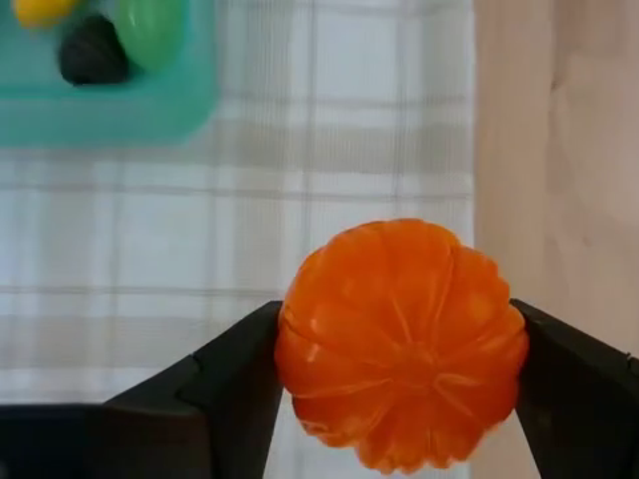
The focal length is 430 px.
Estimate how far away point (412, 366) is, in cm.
7.6
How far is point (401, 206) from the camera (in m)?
0.17
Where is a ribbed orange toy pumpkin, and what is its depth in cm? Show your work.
Position in the image: (401, 345)
Edges: (292, 285), (513, 406)
Size in pixels = √((513 − 292)² + (406 − 285)²) = 252 px
Real size ≈ 4.8 cm
Distance from the camera = focal length × real size / size in pixels = 430 × 4.8 / 252 = 8.2 cm
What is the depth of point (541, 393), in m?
0.07
